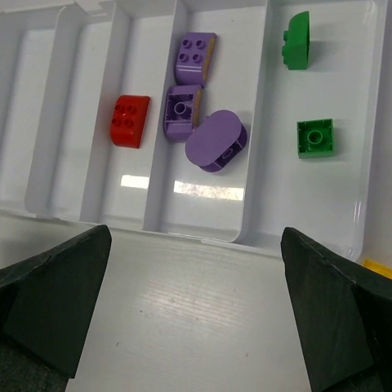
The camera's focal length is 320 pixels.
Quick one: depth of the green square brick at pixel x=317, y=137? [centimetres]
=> ~29.7 cm.
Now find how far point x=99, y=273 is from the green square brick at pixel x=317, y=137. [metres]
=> ~0.239 m.
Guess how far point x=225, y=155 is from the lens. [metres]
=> ~0.322 m.
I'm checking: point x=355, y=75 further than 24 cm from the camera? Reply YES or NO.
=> YES.
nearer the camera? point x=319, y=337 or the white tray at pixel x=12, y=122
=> Point x=319, y=337.
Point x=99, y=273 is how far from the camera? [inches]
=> ~5.5 in.
